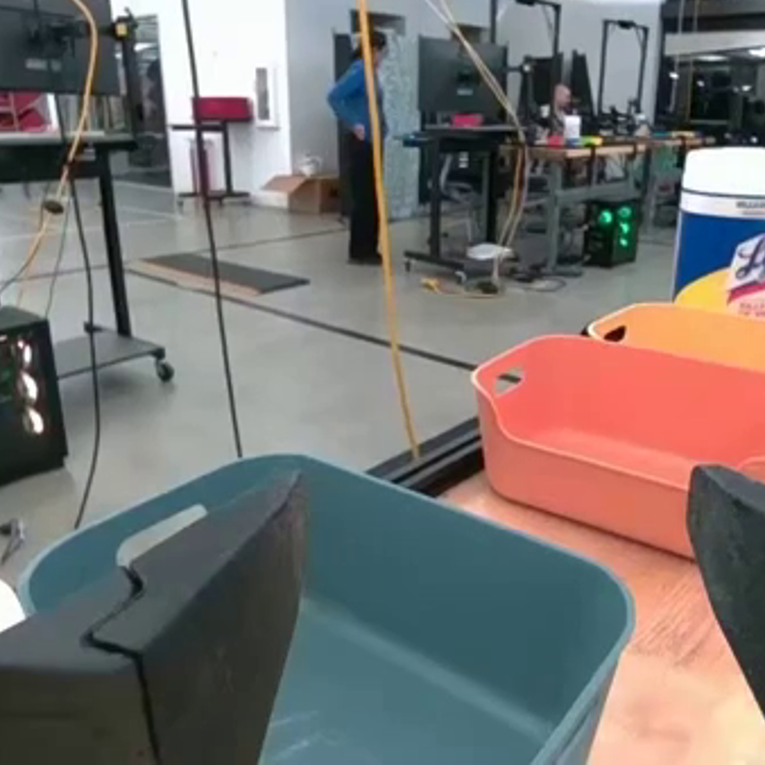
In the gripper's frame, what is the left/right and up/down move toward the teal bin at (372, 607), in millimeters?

Left by 36 millimeters and down by 172 millimeters.

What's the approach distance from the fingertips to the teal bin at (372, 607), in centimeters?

19.1 centimeters.

